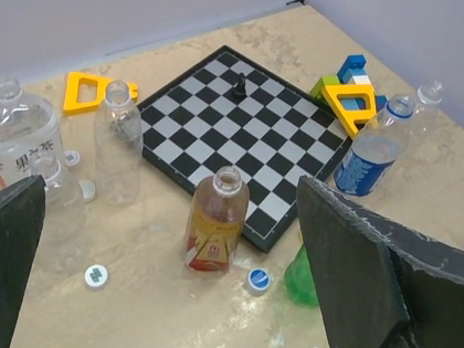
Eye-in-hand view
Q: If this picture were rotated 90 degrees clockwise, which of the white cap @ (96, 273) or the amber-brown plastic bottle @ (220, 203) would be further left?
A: the white cap
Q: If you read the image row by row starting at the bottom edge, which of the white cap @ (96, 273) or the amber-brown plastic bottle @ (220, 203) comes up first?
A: the white cap
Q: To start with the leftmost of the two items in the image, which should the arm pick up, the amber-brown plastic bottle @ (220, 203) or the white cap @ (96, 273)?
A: the white cap
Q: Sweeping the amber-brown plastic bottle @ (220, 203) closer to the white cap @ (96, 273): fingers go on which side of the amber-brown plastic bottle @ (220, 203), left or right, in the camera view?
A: right
